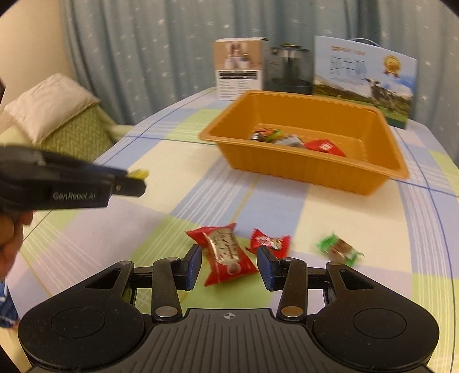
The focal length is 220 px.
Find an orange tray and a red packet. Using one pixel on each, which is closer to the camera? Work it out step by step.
Orange tray: at (359, 130), depth ≈ 33.4 cm
Red packet: at (228, 260), depth ≈ 17.3 cm
Compare the depths: 17.3 < 33.4
Closer to the camera: red packet
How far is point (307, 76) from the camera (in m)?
0.45
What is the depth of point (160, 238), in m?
0.23
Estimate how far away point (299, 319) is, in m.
0.05
